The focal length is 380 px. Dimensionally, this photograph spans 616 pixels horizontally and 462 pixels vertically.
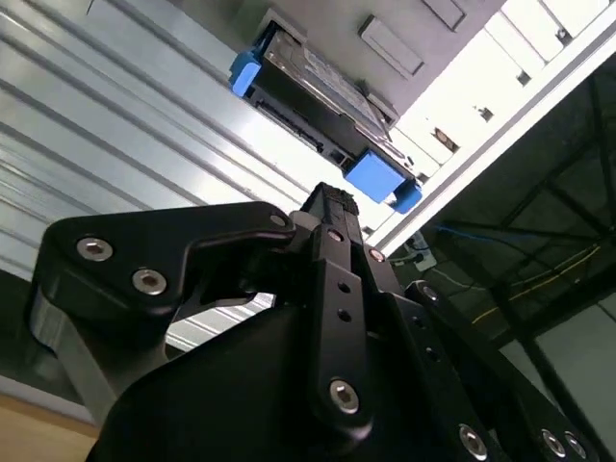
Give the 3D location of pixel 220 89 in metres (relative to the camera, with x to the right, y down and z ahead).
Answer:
(-0.074, -0.120, 0.330)

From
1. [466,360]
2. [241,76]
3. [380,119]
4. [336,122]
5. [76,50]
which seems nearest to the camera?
[466,360]

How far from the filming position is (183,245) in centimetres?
8.7

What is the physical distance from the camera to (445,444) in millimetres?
65

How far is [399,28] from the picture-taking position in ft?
0.970

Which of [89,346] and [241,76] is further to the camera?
[241,76]

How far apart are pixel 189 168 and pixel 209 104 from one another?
0.068m

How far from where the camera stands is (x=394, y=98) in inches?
12.83

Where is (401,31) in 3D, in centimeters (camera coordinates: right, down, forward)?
(7.5, -15.4, 29.7)

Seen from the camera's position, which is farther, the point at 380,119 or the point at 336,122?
the point at 380,119

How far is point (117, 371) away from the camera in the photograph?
0.067 meters

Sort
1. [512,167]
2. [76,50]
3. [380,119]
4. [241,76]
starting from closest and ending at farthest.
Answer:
[241,76] < [380,119] < [76,50] < [512,167]

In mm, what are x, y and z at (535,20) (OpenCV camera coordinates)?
(184, -167, 303)

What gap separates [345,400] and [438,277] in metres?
1.550

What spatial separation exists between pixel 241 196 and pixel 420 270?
1.221m

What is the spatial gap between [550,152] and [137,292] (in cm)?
143.3

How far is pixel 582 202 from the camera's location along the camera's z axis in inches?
51.48

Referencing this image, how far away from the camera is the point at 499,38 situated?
310mm

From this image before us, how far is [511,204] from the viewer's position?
131.8cm

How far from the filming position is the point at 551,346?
5.073 feet

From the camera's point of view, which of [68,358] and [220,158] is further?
[220,158]

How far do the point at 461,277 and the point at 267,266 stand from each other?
155.4 centimetres
